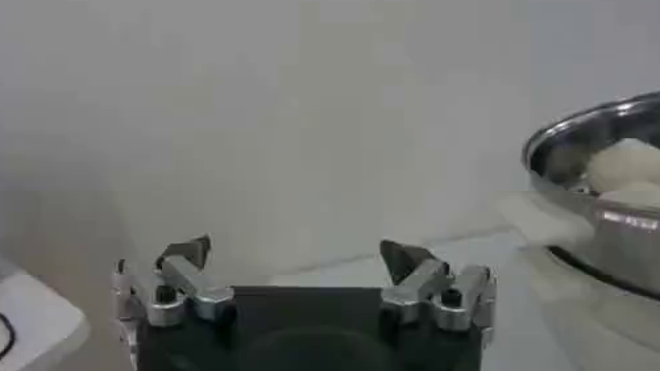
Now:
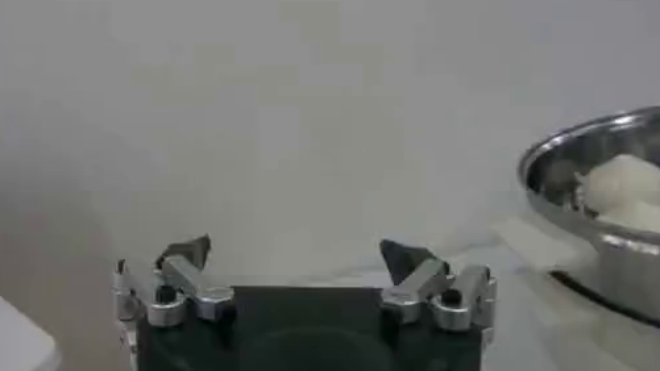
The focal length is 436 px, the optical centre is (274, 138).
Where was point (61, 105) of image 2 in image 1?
[84, 99]
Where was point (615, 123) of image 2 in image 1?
[618, 109]
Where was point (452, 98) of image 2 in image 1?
[461, 87]
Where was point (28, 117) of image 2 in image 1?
[53, 111]
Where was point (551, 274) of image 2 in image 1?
[548, 248]
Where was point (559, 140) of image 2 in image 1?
[563, 125]
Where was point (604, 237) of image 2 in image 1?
[602, 214]
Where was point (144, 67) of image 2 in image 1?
[162, 61]
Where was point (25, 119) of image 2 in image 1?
[50, 112]
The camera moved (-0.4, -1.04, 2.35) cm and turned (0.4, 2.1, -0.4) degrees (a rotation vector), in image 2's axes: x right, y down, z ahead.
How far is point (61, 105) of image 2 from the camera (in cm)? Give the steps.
Same point in image 1: (84, 99)
Lens distortion: small
Corrected for the turn = (84, 99) rotated by (-0.4, -2.1, 0.4) degrees = (65, 100)
Disparity in y = 100 - 105 = -5 px, too small to triangulate
Estimated depth ~ 69.9 cm
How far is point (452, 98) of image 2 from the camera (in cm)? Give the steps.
Same point in image 1: (461, 87)
Lens distortion: small
Corrected for the turn = (461, 87) rotated by (-0.4, -2.1, 0.4) degrees = (443, 92)
Disparity in x = 443 - 452 = -9 px, too small to triangulate
Estimated depth ~ 63.8 cm
